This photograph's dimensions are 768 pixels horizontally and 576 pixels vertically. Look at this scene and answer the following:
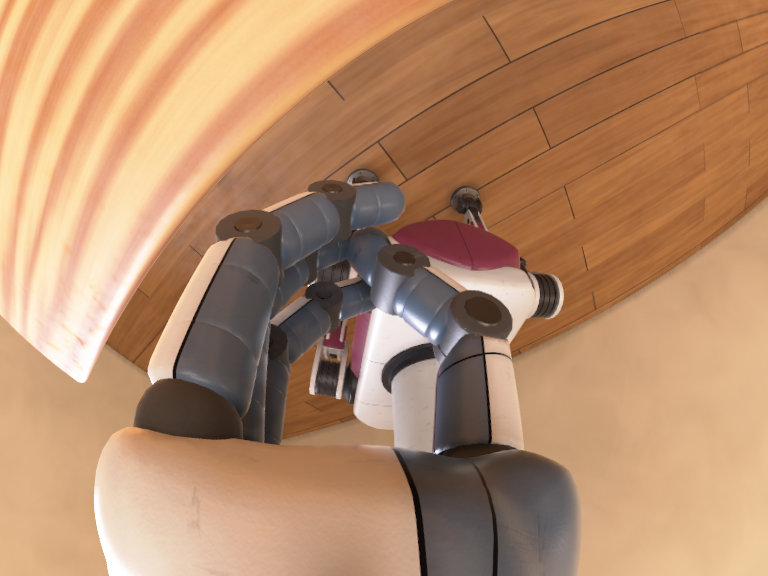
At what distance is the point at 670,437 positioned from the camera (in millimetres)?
781

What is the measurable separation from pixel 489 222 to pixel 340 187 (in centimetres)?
99.2

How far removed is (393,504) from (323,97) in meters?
0.89

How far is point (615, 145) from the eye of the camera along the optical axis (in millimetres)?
789

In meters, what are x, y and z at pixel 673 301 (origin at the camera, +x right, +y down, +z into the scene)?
(1.400, 0.065, 1.073)

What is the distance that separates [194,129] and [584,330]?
1.66m

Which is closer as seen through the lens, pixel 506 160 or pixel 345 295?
pixel 345 295

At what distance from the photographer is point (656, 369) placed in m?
0.98

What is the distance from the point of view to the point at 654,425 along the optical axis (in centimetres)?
85.9

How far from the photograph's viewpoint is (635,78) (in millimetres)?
623

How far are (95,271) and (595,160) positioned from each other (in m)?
1.23

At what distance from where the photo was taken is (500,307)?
9.8cm

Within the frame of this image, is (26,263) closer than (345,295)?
No

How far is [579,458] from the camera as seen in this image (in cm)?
100.0

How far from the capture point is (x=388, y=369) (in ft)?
1.80

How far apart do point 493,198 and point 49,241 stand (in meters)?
1.04

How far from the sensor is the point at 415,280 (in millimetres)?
104

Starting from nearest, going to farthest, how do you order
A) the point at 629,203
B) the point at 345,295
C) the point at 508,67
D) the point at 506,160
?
the point at 345,295
the point at 508,67
the point at 506,160
the point at 629,203

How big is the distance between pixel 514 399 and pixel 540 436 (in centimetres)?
143.0

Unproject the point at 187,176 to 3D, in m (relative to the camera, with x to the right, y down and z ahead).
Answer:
(-0.119, -0.067, 0.157)

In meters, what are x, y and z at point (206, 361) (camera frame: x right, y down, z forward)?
(-0.028, 0.012, 0.043)

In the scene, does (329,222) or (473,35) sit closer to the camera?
(329,222)

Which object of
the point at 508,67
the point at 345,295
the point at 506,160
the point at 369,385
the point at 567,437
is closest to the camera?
the point at 345,295
